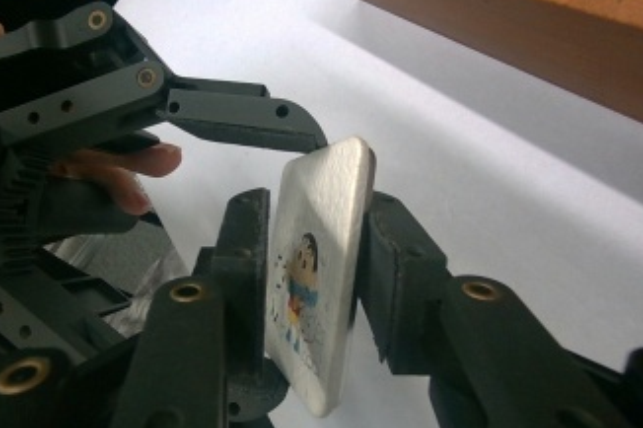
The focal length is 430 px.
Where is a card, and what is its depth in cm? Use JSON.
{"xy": [328, 178], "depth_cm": 8.2}
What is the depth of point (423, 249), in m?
0.085
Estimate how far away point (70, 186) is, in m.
0.166
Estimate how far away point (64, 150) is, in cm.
10.2
